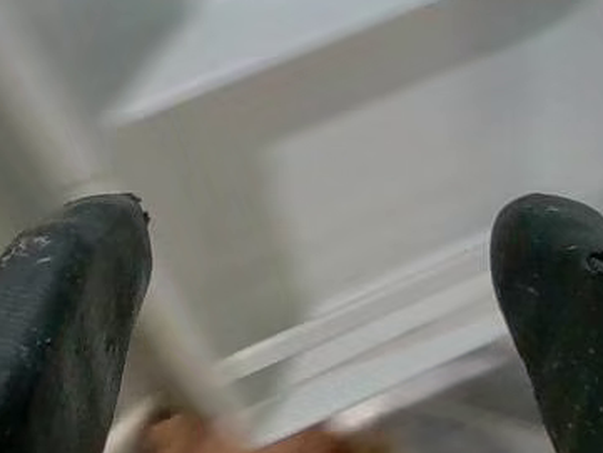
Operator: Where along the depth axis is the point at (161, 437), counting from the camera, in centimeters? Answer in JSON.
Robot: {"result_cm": 68.3}
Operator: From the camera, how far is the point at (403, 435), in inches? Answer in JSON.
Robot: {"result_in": 34.2}
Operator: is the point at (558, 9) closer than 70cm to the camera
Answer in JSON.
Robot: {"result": true}
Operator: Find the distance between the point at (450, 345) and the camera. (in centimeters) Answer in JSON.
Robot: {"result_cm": 58.1}
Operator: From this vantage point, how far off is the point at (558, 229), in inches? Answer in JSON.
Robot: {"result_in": 3.5}
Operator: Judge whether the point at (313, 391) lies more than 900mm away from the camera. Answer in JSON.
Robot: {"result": false}
